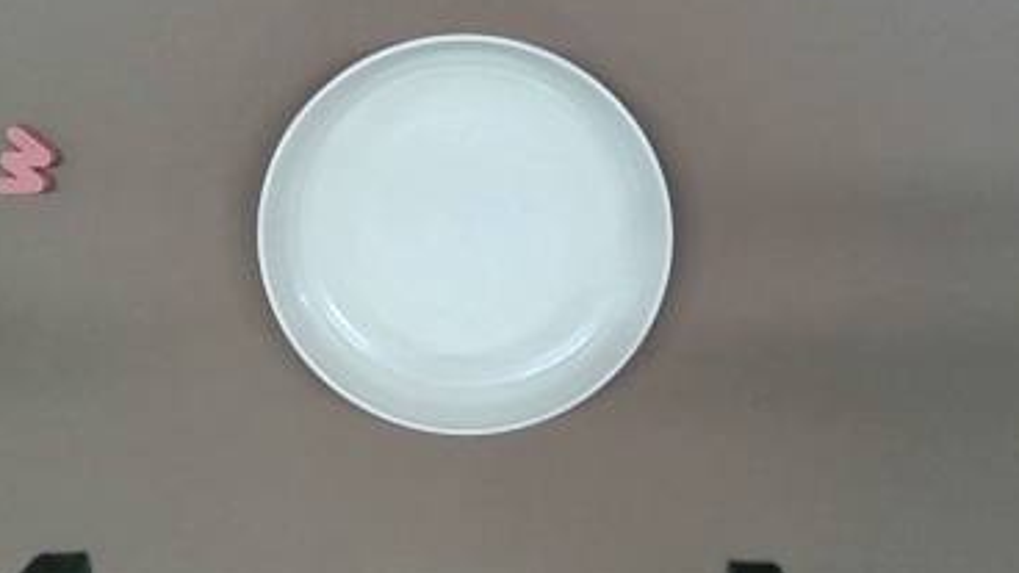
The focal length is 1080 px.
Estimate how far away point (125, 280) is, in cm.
54.5
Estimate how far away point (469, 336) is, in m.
0.545
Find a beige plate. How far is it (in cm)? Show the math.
Pixel: (469, 231)
Edges: (258, 235), (674, 235)
Span in pixels = 674 - 258 = 416 px
True span ~ 19.9 cm
Depth = focal length * true span / span in pixels = 1080 * 19.9 / 416 = 51.7 cm
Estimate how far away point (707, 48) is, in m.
0.513
